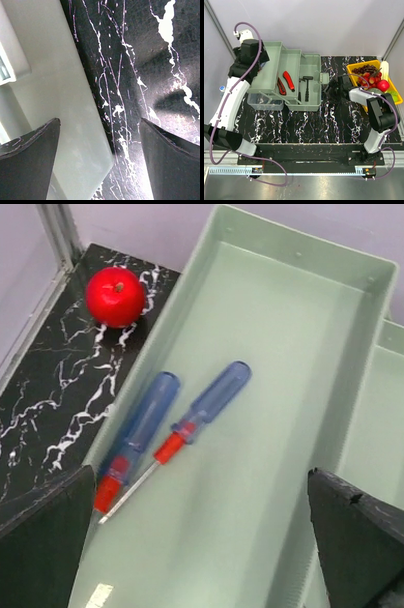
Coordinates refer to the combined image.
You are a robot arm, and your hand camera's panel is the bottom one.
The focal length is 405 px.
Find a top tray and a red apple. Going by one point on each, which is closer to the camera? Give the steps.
Top tray: pixel (285, 378), depth: about 34.4 cm
Red apple: pixel (116, 297), depth: about 51.5 cm
Comparison: 34.4 < 51.5
Closer to the camera: top tray
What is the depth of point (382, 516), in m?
0.096
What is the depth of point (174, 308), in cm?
31.9
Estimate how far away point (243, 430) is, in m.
0.326
